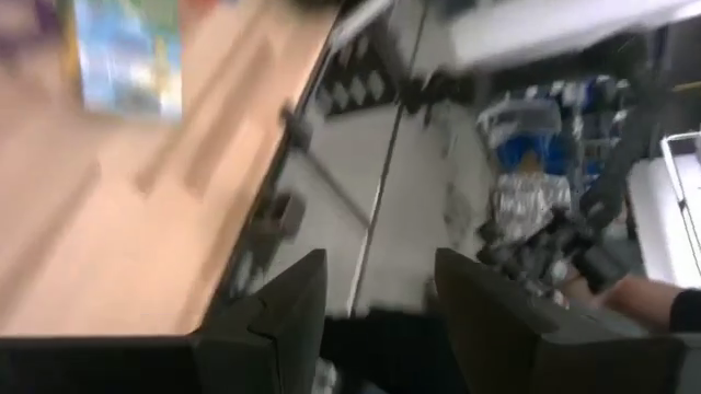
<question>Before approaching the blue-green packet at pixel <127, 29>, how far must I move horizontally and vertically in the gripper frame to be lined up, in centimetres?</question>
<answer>It's 17.4 cm left and 8.6 cm up in the gripper's frame.</answer>
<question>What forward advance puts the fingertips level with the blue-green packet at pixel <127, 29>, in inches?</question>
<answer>7.2 in or so.</answer>
